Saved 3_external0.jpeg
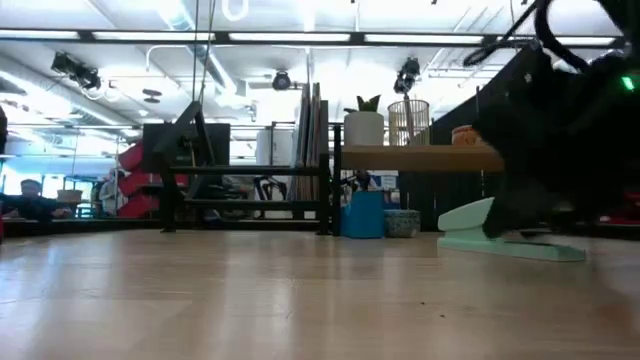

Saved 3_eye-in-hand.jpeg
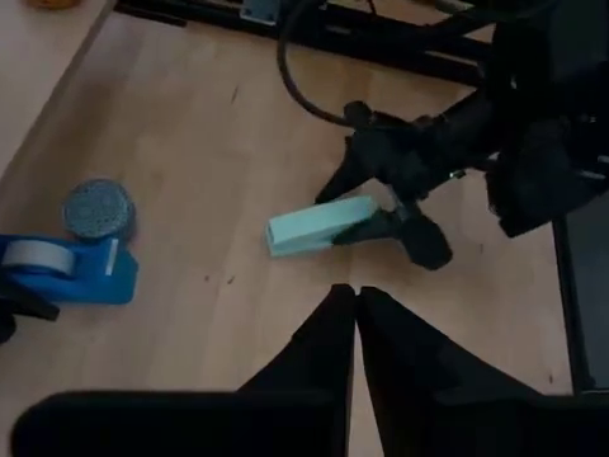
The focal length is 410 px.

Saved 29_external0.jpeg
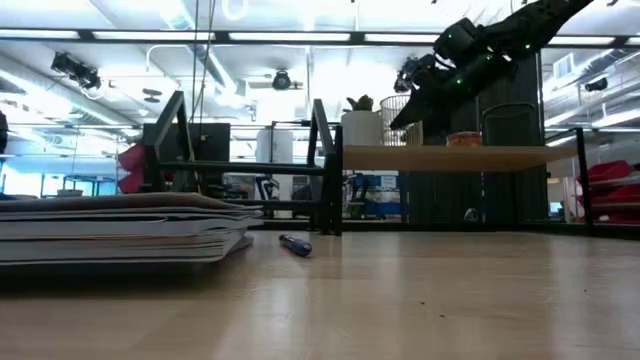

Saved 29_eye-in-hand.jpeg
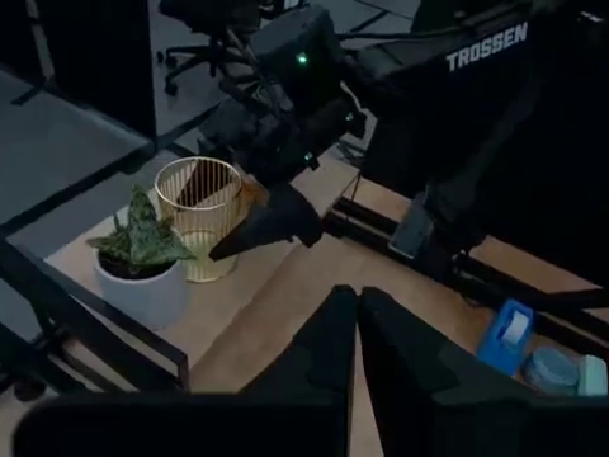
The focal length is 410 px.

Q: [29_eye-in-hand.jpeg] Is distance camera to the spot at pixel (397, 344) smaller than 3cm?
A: No
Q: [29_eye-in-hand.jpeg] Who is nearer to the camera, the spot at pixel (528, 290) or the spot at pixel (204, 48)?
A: spot at pixel (528, 290)
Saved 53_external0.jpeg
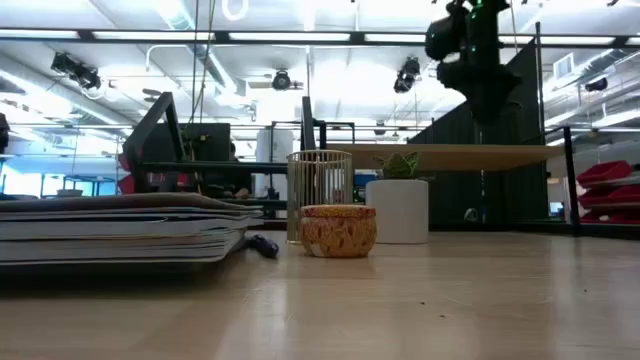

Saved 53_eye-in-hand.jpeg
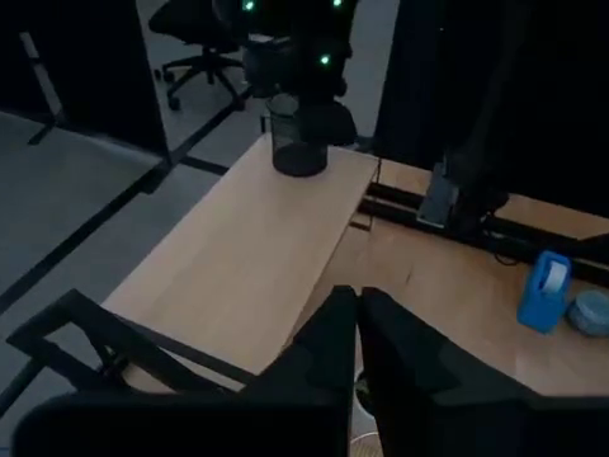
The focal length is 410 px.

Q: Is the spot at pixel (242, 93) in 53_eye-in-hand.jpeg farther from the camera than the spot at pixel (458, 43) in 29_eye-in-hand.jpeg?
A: Yes
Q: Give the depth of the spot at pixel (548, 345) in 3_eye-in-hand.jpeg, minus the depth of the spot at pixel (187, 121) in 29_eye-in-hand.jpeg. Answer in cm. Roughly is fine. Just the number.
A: -184
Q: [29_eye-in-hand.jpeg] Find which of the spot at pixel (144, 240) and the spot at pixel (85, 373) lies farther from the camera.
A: spot at pixel (85, 373)
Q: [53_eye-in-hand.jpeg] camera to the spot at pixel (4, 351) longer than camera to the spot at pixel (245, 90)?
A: No
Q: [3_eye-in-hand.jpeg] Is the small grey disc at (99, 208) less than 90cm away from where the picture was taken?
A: Yes
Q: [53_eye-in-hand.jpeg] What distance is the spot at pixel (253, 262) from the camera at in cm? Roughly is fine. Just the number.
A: 48
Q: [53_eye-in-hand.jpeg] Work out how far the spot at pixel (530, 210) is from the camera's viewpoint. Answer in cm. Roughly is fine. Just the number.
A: 76
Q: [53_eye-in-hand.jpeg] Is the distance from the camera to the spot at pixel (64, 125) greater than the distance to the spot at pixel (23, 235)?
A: Yes
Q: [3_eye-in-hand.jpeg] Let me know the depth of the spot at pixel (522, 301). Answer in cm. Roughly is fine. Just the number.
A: 45
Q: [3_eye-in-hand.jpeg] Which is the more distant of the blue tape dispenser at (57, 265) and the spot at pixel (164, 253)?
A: spot at pixel (164, 253)
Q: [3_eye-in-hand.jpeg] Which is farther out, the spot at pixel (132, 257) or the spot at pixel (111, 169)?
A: spot at pixel (111, 169)
